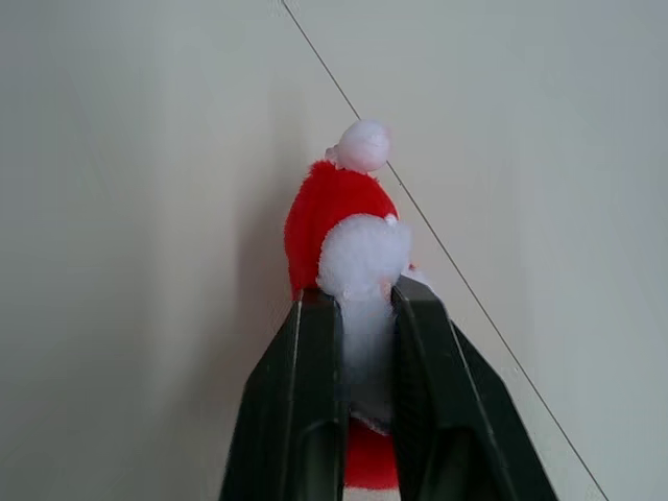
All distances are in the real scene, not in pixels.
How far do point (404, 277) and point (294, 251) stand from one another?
2.7 centimetres

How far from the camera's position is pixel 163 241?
0.127 meters

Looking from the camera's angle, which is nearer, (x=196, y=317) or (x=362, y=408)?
(x=362, y=408)

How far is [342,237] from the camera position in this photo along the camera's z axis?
0.083 meters

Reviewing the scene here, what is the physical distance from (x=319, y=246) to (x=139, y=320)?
0.059m

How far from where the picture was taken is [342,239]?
0.272 feet

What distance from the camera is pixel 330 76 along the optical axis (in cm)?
18.0

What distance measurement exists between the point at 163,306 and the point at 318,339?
0.070 metres

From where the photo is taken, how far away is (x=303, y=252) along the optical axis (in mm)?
97

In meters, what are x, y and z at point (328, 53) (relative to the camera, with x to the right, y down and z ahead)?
(0.000, -0.084, 0.178)

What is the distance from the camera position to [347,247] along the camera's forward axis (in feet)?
0.265

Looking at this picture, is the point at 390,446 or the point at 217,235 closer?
the point at 390,446

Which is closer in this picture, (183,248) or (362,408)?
(362,408)

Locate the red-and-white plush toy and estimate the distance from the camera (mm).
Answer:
(351, 220), 87 mm

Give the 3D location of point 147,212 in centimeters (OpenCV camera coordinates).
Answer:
(-5.7, -1.1, 12.9)

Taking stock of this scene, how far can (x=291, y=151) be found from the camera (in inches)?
6.35

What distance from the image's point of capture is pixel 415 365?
0.064 meters

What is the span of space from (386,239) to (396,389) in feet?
0.095
